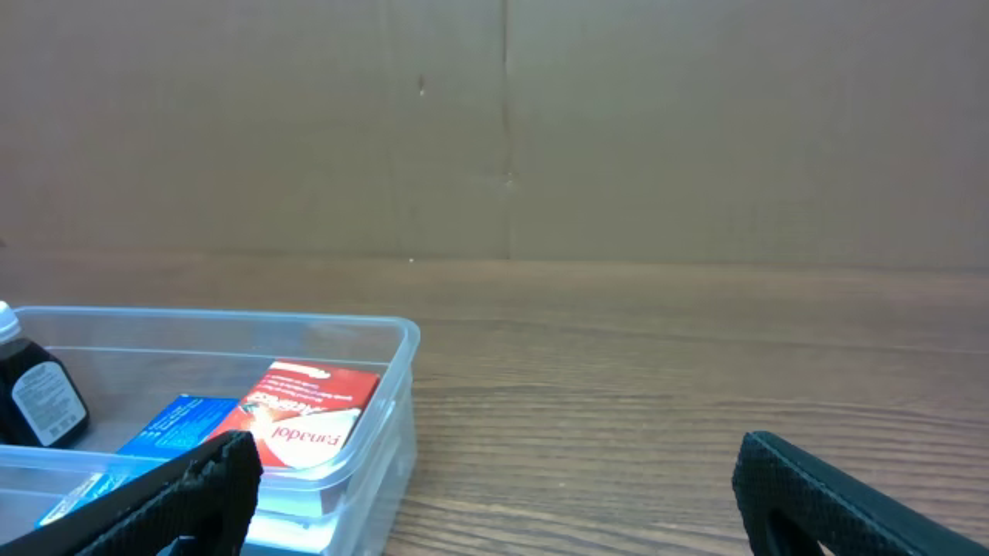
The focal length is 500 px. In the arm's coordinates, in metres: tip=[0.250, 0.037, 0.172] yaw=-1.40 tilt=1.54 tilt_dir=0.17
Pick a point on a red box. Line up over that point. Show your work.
Red box: pixel (300, 410)
Spot straight below the gripper: below the picture
Offset right in the picture ≈ -0.117 m
Offset up in the picture ≈ 0.153 m
Picture right, in the arm's axes = (cos(yaw), sin(yaw)) = (cos(-1.40), sin(-1.40)) = (0.170, -0.985)
Picture up, in the arm's axes = (-sin(yaw), cos(yaw)) = (0.985, 0.170)
Move = offset right × picture right + offset up × picture up = -0.117 × (0.170, -0.985) + 0.153 × (0.985, 0.170) = (0.131, 0.141) m
Target = tip + move = (0.250, 0.037) + (0.131, 0.141) = (0.381, 0.178) m
Distance to move = √(0.131² + 0.141²) = 0.192 m
Already lined up (within 0.02 m)? 0.192 ≥ 0.02, so no
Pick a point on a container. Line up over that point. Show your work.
Container: pixel (142, 355)
Spot straight below the gripper: below the picture
Offset right in the picture ≈ -0.271 m
Offset up in the picture ≈ 0.239 m
Picture right, in the arm's axes = (cos(yaw), sin(yaw)) = (cos(-1.40), sin(-1.40)) = (0.170, -0.985)
Picture up, in the arm's axes = (-sin(yaw), cos(yaw)) = (0.985, 0.170)
Move = offset right × picture right + offset up × picture up = -0.271 × (0.170, -0.985) + 0.239 × (0.985, 0.170) = (0.189, 0.308) m
Target = tip + move = (0.250, 0.037) + (0.189, 0.308) = (0.439, 0.345) m
Distance to move = √(0.189² + 0.308²) = 0.361 m
Already lined up (within 0.02 m)? 0.361 ≥ 0.02, so no
